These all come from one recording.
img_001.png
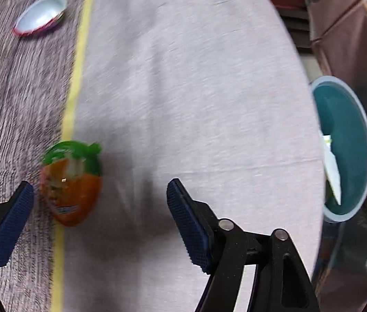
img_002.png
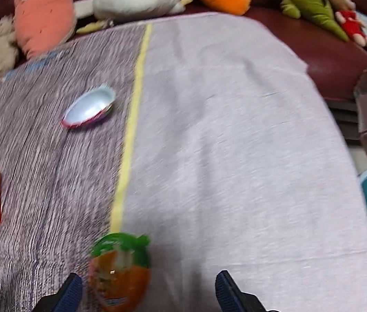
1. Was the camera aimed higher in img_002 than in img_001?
yes
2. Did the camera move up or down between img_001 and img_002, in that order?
up
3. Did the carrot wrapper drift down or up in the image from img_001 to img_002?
down
